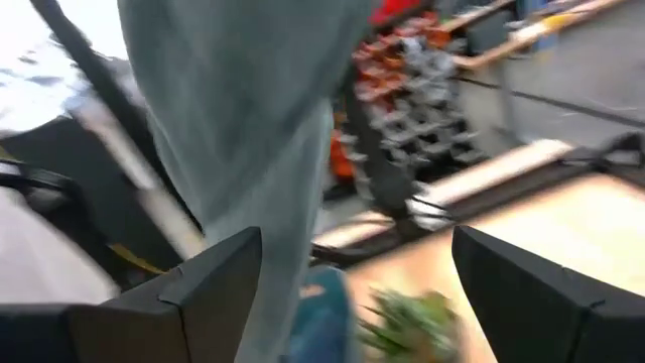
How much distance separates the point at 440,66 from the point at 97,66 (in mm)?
1981

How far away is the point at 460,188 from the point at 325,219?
2.096 m

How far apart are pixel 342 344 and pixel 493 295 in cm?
39.1

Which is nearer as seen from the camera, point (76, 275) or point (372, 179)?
point (372, 179)

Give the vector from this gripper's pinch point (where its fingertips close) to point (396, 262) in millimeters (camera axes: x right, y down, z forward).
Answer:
(133, 137, 532)

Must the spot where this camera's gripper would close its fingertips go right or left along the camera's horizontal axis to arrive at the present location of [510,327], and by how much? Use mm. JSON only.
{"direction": "right", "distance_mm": 34}

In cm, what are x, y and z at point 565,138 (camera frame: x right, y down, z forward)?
(167.4, -31.1, 222.9)

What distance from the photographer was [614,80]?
2604 millimetres

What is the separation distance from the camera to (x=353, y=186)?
2.882m

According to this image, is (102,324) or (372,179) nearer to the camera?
(102,324)

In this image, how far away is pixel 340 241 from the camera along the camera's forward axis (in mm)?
793

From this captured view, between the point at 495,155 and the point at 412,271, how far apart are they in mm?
2169

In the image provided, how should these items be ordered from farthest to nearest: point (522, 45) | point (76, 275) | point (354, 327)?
point (76, 275), point (522, 45), point (354, 327)

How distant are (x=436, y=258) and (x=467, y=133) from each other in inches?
72.50

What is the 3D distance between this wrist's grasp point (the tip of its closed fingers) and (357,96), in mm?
490

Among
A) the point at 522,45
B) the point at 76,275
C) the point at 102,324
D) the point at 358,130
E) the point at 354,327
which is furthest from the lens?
the point at 76,275

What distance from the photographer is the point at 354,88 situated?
1.849 ft

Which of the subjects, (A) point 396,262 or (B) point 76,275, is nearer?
(A) point 396,262

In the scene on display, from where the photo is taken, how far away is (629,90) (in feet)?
7.805

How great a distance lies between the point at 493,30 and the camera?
2005 millimetres

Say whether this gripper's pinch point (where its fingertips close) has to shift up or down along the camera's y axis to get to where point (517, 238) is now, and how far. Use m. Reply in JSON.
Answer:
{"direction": "down", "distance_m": 0.075}

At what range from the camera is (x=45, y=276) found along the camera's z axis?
7.205 ft

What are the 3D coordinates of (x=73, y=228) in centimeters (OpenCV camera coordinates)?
(-52.5, 9.4, 67.4)

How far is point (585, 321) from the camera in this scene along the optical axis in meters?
0.058

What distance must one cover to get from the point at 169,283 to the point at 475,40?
7.756 ft

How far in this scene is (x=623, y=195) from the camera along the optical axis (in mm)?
523

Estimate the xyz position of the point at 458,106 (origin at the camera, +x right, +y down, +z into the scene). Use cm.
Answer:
(89.6, -51.5, 216.5)
